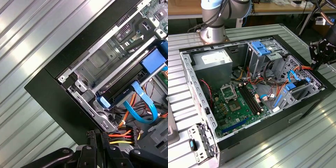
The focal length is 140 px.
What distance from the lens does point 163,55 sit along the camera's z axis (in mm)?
176

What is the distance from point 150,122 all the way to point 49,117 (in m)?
0.239

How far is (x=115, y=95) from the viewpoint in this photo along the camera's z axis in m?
0.186

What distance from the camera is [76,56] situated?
16.2 cm

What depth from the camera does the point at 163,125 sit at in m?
0.285

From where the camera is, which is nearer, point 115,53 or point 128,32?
point 128,32

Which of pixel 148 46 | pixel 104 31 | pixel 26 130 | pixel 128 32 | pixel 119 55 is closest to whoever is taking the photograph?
pixel 104 31

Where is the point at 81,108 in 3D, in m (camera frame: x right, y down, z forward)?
(-0.003, 0.030, 0.171)

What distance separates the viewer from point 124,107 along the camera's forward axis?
27.3cm

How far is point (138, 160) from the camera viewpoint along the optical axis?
4.05 inches

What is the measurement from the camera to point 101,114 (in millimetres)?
180

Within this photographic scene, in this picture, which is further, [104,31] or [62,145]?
[62,145]

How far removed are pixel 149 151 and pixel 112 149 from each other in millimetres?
229

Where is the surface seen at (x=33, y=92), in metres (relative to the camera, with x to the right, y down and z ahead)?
(-0.062, 0.010, 0.168)

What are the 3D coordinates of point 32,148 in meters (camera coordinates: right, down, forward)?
(-0.133, 0.166, 0.355)

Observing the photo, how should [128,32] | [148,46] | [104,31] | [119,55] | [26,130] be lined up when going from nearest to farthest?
[104,31], [148,46], [128,32], [119,55], [26,130]

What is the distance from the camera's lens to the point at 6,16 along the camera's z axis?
0.324 m

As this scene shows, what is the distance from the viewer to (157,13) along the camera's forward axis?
0.996 feet

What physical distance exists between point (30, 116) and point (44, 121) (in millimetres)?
39

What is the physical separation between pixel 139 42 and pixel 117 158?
18.9 cm

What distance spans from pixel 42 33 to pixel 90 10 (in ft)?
0.412

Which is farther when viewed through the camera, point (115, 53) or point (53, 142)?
point (53, 142)

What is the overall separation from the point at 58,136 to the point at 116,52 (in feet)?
0.829
